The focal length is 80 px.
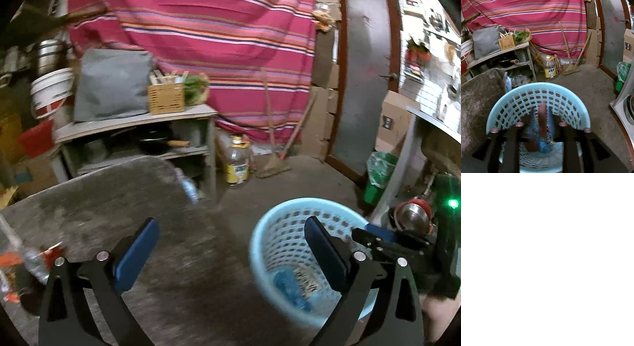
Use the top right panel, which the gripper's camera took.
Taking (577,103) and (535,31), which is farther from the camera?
(535,31)

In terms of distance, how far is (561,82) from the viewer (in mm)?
1075

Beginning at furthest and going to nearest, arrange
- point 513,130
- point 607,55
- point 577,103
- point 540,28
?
point 607,55 → point 540,28 → point 577,103 → point 513,130

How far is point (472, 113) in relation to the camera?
17.9 cm

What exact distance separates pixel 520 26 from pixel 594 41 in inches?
47.51

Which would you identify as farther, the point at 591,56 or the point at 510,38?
the point at 591,56

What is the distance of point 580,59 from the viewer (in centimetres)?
132.6

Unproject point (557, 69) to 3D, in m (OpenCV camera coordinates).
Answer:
(0.150, -0.243, 1.175)

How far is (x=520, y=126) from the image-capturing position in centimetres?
7.0

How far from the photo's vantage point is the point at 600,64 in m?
1.205

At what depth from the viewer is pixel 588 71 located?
4.065ft

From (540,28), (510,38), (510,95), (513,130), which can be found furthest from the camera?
(540,28)

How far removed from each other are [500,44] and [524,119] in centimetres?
81.4

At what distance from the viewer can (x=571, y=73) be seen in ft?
3.930

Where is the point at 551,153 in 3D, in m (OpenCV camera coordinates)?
(0.024, 0.275, 0.251)

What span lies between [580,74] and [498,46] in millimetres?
1148

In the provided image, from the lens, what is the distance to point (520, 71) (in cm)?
100.4

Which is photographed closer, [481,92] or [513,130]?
[513,130]

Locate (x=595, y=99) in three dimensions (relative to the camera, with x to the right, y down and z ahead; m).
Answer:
(0.544, 0.147, 0.803)

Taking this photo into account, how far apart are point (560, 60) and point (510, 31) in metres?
0.865

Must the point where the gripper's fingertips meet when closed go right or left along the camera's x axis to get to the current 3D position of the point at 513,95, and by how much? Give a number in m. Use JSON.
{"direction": "left", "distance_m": 0.096}

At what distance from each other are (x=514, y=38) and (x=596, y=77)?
1.201 meters

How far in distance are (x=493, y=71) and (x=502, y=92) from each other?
0.194m

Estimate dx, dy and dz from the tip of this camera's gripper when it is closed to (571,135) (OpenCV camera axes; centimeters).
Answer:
(3.1, 0.3, -6.9)

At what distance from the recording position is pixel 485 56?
0.666 metres

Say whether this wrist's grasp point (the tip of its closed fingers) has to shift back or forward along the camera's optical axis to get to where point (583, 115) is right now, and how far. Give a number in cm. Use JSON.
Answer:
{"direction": "forward", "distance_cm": 3.7}

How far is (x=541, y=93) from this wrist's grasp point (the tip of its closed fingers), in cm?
14.6
